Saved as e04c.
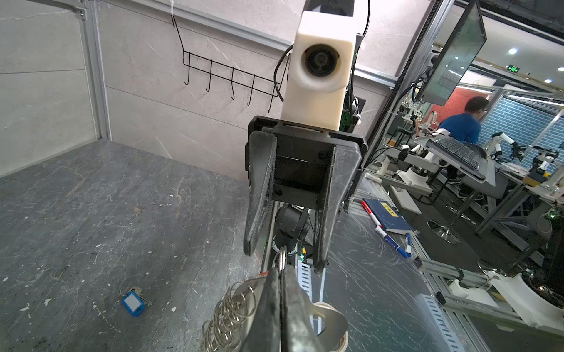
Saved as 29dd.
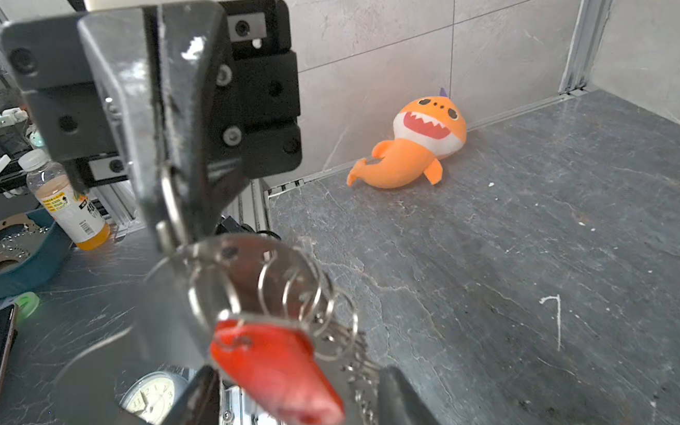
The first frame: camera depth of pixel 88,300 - 14 in.
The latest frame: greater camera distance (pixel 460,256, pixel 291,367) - Pixel 460,256.
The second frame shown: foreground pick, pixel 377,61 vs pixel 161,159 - Pixel 161,159.
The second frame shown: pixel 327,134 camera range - 29 in.
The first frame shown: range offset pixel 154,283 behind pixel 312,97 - 10 in.
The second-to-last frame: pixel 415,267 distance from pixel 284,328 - 30 in.
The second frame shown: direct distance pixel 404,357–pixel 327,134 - 18 in.
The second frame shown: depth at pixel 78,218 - 24 in.
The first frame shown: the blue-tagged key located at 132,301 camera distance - 14 in.
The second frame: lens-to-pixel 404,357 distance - 17 in.
